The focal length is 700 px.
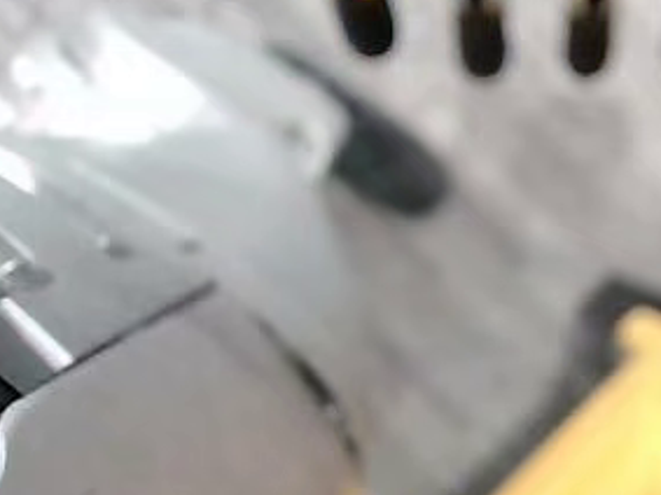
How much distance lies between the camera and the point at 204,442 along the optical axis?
142 mm

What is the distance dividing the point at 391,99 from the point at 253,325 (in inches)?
15.36

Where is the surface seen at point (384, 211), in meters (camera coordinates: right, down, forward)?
(0.042, -0.028, 0.549)

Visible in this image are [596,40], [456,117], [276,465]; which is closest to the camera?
[276,465]

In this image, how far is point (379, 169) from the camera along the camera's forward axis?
54.8cm

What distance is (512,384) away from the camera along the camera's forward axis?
1.835 ft

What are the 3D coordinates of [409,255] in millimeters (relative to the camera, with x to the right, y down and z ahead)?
(62, 7, 550)

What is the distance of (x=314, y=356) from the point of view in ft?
0.609

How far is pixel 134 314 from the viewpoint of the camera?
161 millimetres

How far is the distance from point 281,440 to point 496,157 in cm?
42.3

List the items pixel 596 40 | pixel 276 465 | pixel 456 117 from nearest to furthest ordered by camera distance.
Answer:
pixel 276 465
pixel 596 40
pixel 456 117

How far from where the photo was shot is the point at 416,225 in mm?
549

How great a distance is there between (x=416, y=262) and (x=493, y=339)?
0.291ft

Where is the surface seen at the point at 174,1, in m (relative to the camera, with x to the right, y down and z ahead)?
(-0.109, -0.180, 0.549)

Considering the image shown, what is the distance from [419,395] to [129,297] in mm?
424

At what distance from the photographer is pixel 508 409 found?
562 millimetres

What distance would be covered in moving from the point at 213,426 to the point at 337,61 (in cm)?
43.5

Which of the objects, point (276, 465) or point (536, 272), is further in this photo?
point (536, 272)

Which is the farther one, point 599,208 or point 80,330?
point 599,208

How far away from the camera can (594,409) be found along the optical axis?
1.392ft

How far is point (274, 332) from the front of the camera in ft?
0.597
